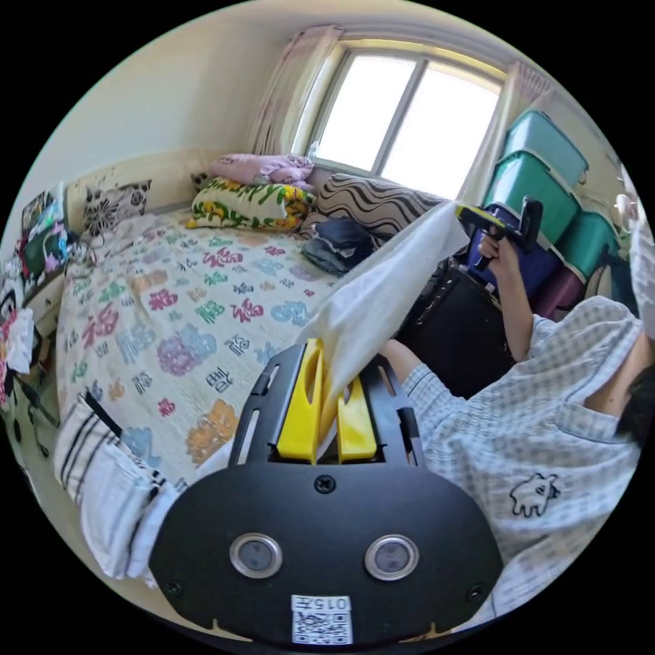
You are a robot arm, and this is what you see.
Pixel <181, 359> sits 56 centimetres from the camera.
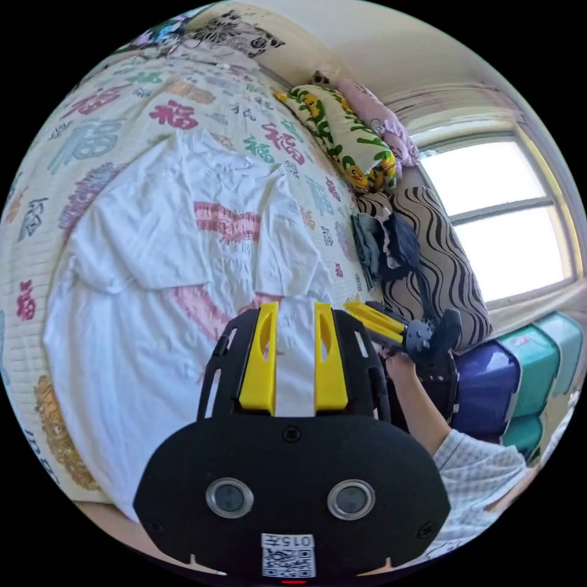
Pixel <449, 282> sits 86 centimetres from the camera.
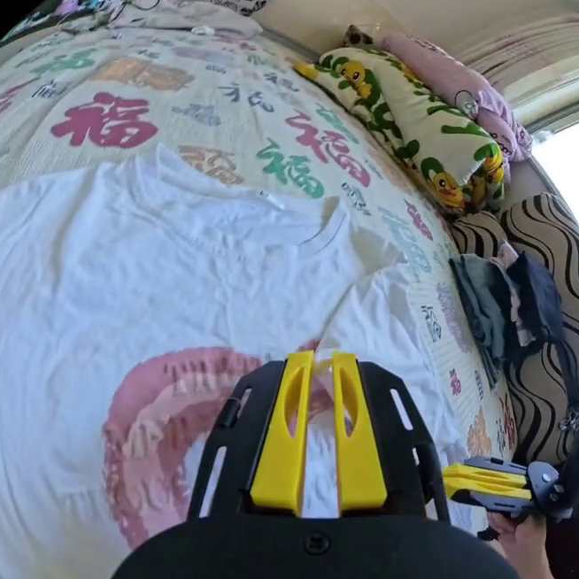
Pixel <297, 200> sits 35 centimetres from the camera.
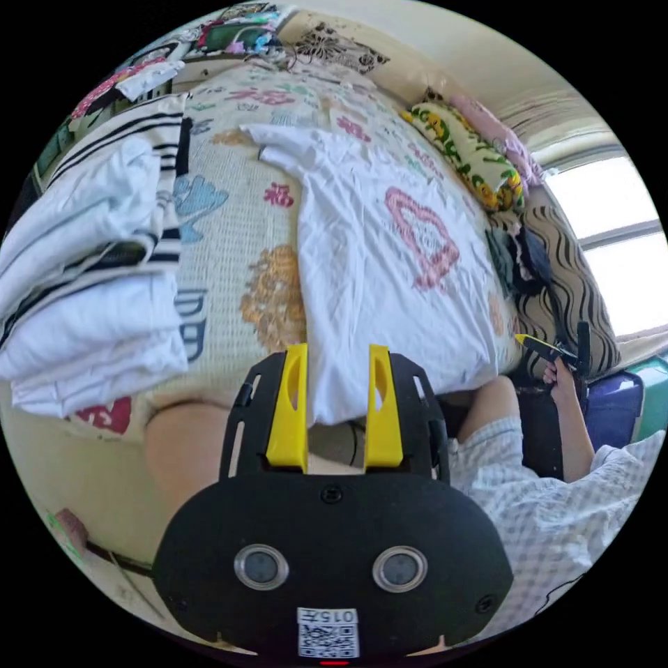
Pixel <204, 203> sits 25 centimetres from the camera.
